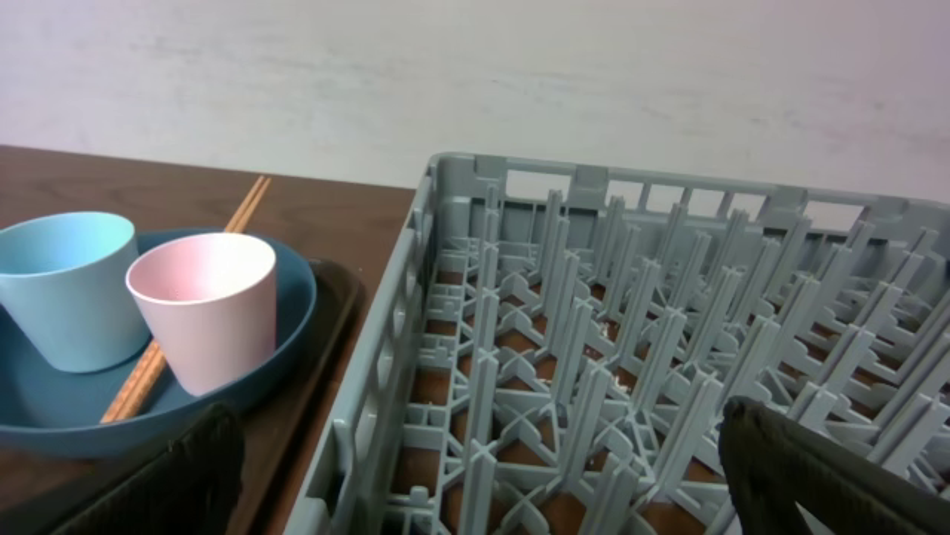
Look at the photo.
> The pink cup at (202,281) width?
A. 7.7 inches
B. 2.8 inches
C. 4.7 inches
B
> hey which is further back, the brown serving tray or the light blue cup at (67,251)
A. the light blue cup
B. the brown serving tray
A
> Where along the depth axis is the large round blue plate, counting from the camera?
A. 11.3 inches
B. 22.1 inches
A
